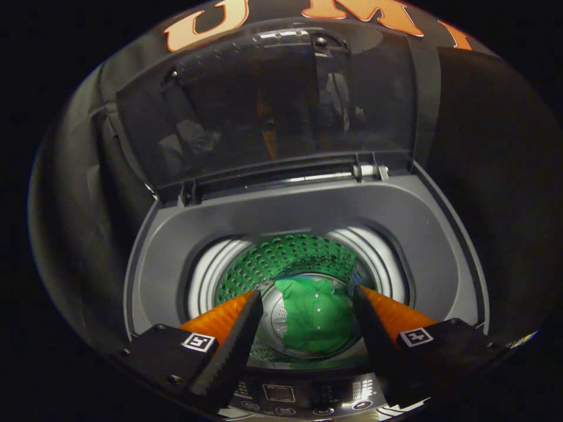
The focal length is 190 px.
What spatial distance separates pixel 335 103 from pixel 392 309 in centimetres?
21.9

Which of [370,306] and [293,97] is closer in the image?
[370,306]

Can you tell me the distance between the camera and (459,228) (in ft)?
0.421

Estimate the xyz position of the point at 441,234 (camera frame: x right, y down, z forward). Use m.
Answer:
(0.159, 0.026, 0.142)

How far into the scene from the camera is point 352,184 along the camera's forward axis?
20.5 centimetres

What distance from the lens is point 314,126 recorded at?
7.54 inches

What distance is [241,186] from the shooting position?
246 millimetres

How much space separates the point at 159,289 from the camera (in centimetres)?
18.9

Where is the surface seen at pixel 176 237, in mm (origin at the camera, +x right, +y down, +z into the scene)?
(-149, 40, 239)

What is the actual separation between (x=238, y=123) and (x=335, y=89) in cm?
11.2

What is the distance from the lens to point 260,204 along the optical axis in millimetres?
227

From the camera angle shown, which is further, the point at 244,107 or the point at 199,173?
the point at 199,173

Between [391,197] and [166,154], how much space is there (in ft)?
0.957

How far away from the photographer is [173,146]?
8.03 inches

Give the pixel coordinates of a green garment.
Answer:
(315, 313)

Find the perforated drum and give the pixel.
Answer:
[283, 255]

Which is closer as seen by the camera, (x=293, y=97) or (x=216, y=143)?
(x=293, y=97)

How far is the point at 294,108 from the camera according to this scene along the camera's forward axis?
0.177 meters

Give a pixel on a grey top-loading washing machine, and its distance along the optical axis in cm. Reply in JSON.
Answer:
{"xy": [301, 205], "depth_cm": 22.7}

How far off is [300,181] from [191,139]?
0.488ft
